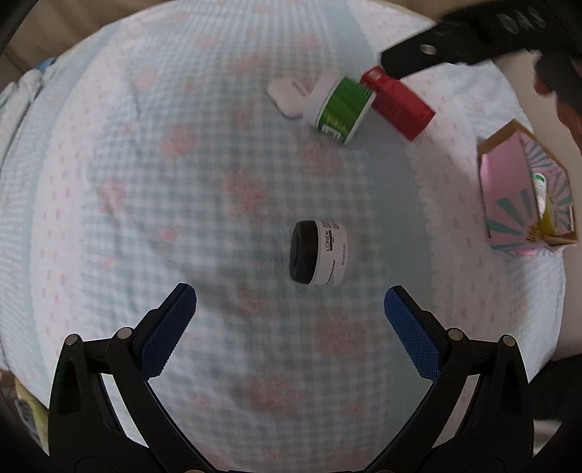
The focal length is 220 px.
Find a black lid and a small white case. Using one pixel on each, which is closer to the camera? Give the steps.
Black lid: at (304, 252), depth ~ 16.8 cm
Small white case: at (285, 95), depth ~ 24.4 cm
Compare the depths: 16.8 < 24.4
Closer: black lid
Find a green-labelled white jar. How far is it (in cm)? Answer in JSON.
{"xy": [340, 106], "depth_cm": 19.7}
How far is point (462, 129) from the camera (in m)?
0.27
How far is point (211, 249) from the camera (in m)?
0.20
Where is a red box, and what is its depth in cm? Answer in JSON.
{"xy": [397, 103], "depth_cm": 22.6}
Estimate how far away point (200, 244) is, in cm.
20.2
